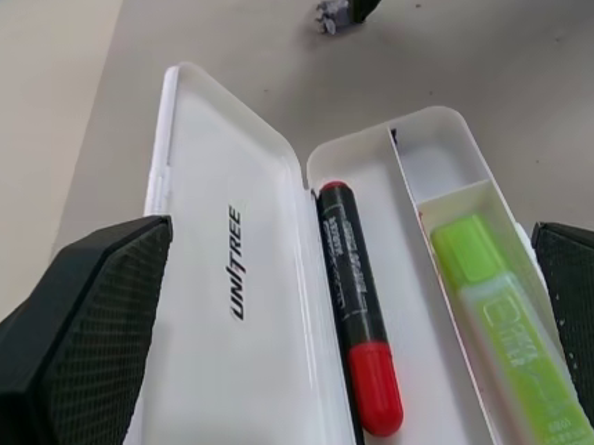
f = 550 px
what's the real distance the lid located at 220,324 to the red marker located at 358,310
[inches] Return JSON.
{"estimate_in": 2.7}
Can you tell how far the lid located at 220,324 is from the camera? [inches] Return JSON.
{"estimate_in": 6.5}
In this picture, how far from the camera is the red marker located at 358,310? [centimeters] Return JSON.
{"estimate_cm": 21.7}
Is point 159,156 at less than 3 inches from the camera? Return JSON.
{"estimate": false}
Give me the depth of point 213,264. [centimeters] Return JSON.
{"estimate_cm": 17.7}
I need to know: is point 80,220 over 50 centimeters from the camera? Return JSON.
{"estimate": false}
